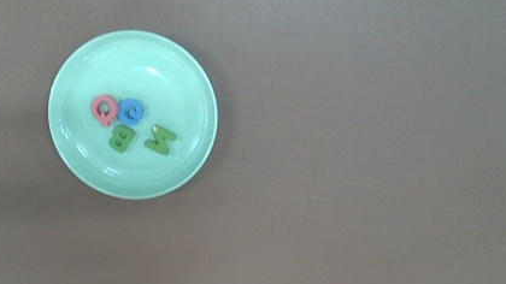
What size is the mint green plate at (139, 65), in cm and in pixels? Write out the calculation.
Real span ≈ 19.7 cm
Opposite edges: (72, 54), (193, 175)
Span in the image = √((193 − 72)² + (175 − 54)²) = 171 px
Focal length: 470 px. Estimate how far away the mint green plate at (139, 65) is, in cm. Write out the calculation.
Depth = focal length × real span ÷ span in the image = 470 × 19.7 ÷ 171 = 54.1 cm
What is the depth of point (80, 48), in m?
0.52
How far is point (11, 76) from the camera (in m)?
0.56
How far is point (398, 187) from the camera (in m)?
0.59
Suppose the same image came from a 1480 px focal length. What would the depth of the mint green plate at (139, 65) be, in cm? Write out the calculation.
Depth = focal length × real span ÷ span in the image = 1480 × 19.7 ÷ 171 = 170.5 cm
